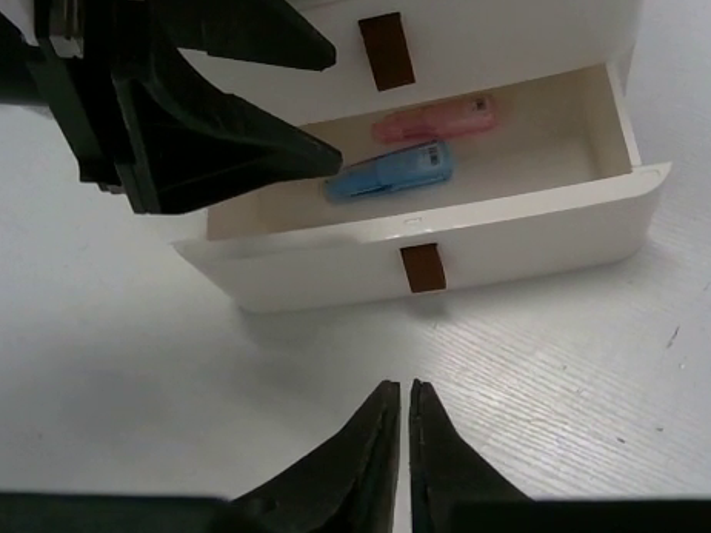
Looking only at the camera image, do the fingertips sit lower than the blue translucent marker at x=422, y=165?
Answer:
Yep.
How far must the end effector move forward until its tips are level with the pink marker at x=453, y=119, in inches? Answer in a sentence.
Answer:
Measured along the approach axis, the fingertips are short of the pink marker at x=453, y=119 by 10.9 in.
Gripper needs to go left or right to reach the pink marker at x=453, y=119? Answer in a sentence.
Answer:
Measured against the claw, the pink marker at x=453, y=119 lies right.
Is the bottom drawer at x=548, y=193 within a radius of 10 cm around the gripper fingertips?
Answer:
nope
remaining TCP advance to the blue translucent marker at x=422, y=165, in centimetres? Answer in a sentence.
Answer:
Along the gripper's pointing direction, the blue translucent marker at x=422, y=165 lies ahead of the fingertips by 24.5 cm.
